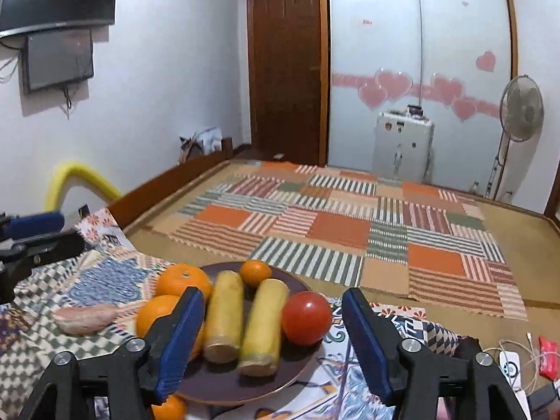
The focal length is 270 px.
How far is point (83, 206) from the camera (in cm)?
120.8
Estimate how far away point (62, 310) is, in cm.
26.1
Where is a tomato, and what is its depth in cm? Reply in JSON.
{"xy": [306, 314], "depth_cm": 21.9}
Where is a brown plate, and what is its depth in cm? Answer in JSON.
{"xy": [208, 384], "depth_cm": 20.3}
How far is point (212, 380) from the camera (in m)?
0.209
